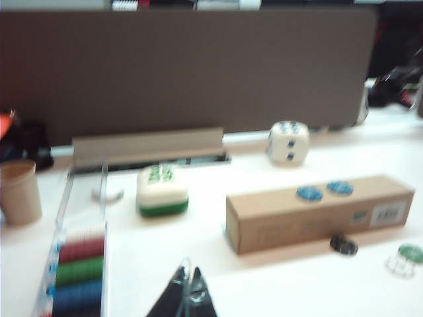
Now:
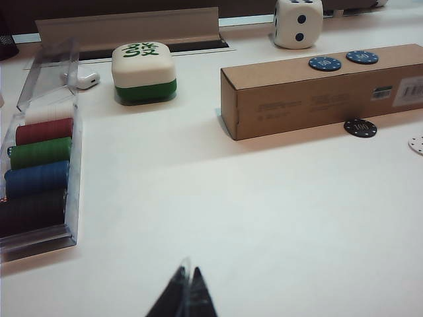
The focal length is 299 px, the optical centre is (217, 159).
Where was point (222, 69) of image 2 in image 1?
[227, 196]
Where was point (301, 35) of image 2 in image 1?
[292, 155]
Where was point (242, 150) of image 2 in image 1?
[244, 266]
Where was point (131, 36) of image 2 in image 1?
[150, 149]
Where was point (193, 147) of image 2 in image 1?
[203, 263]
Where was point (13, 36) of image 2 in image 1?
[51, 148]
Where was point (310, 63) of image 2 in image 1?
[298, 192]
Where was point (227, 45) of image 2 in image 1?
[230, 158]
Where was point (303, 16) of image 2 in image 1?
[292, 142]
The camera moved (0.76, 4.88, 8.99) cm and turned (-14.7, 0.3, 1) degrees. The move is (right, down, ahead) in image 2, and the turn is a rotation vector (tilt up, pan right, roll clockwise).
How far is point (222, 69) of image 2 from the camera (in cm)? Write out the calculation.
Same point in image 1: (227, 196)
Lens distortion: small
Without the rotation = (227, 196) rotated by (14.7, -0.3, -1) degrees = (225, 119)
Shift in y = 119 - 69 = 50 px
Pixels from centre = 119 - 159 = -40 px
Depth = (focal length * move down - pixels from centre * move ahead) / shift = (299 * 4.88 - (-40) * 8.99) / 50 = (1459.12 - (-359.6)) / 50 = 1818.72 / 50 = 36.4 cm
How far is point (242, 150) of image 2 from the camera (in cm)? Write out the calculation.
Same point in image 1: (244, 266)
Lens distortion: small
Without the rotation = (244, 266) rotated by (14.7, -0.3, -1) degrees = (242, 185)
Shift in y = 185 - 150 = 35 px
Pixels from centre = 185 - 159 = 26 px
Depth = (focal length * move down - pixels from centre * move ahead) / shift = (299 * 4.88 - 26 * 8.99) / 35 = (1459.12 - 233.74) / 35 = 1225.38 / 35 = 35.0 cm
